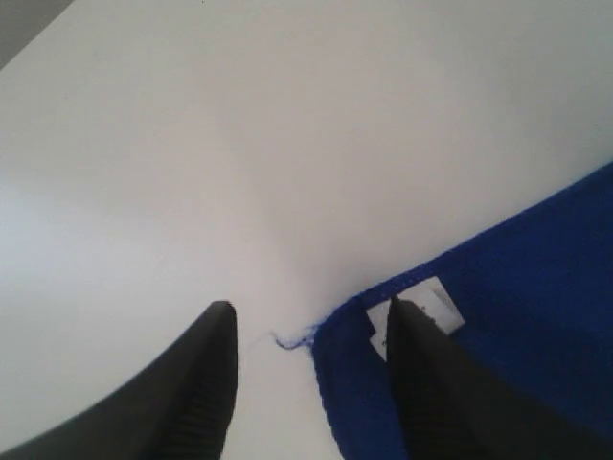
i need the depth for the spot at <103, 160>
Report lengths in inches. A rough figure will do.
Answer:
The depth is 11 in.
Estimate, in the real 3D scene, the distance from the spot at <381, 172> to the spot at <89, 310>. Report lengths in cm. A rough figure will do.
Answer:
Around 16 cm, point to point.
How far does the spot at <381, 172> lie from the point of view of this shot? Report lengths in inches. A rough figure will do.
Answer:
About 8 in from the camera.
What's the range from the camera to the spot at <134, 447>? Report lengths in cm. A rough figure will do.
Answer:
Somewhere near 7 cm.
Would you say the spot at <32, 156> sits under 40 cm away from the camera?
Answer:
yes
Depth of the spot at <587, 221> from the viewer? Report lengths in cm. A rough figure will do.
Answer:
That's 15 cm.
